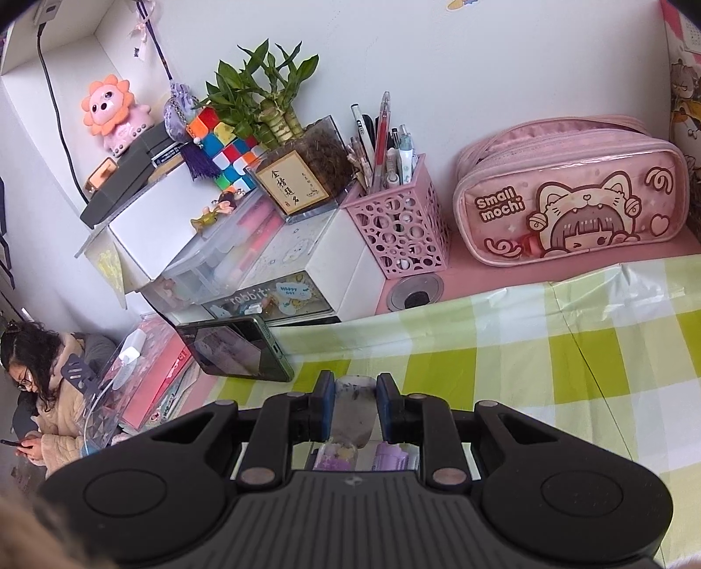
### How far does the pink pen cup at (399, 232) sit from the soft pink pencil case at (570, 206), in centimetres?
15.5 centimetres

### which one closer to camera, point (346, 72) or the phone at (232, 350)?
Point (346, 72)

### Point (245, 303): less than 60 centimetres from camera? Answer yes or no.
Yes

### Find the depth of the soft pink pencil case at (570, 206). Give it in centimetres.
19.8 centimetres

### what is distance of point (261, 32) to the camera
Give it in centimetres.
22.6 centimetres

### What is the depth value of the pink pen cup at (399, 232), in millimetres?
295 millimetres

